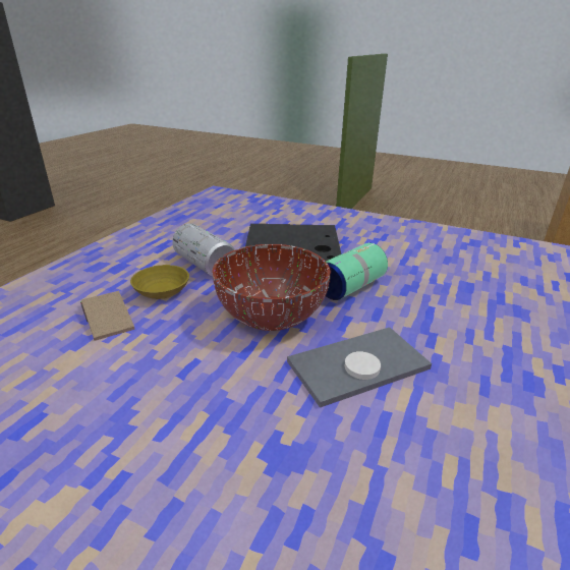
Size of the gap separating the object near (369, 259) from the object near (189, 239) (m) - 0.155 metres
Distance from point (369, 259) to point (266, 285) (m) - 0.180 metres
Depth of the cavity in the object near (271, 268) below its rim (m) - 0.077 metres
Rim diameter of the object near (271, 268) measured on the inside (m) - 0.165 metres
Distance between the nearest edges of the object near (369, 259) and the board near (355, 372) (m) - 0.089 metres
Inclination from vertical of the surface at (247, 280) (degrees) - 34°
